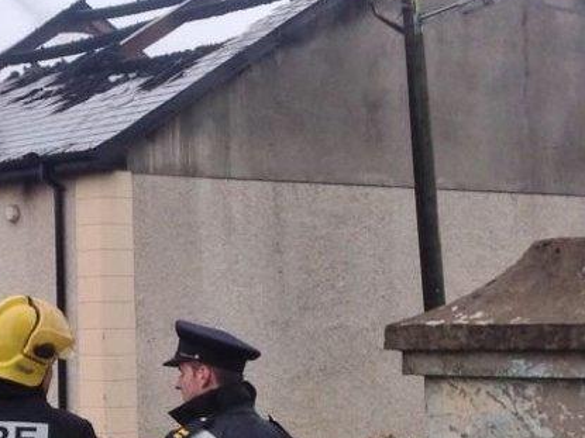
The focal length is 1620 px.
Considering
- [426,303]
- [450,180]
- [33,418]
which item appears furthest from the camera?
[450,180]

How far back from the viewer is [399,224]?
19905 mm

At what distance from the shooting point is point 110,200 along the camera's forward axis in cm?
1668

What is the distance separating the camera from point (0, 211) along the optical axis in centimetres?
1799

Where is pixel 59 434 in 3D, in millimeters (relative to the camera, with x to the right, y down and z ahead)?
(-634, 589, 4374)

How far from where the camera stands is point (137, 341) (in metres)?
16.8

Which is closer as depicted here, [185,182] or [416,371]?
[416,371]

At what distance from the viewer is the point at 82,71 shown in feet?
69.3

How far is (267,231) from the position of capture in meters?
18.4

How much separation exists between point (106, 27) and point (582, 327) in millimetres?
20420

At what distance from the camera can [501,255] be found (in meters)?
21.4

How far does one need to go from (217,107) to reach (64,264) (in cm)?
250

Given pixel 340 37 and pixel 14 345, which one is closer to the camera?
pixel 14 345

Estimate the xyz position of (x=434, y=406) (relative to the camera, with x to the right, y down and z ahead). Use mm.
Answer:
(446, 589, 5110)

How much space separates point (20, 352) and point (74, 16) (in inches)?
802

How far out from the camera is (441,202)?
20.7 m

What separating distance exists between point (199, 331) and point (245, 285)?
43.7 ft

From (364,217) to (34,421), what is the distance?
1517 centimetres

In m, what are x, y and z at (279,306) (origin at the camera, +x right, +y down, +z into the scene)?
(-0.15, 0.99, 18.34)

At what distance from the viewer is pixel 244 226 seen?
1812 cm

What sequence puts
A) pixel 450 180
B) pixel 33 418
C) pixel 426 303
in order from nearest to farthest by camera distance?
1. pixel 33 418
2. pixel 426 303
3. pixel 450 180

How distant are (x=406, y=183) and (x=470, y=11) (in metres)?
2.72

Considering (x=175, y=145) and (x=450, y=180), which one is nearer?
(x=175, y=145)
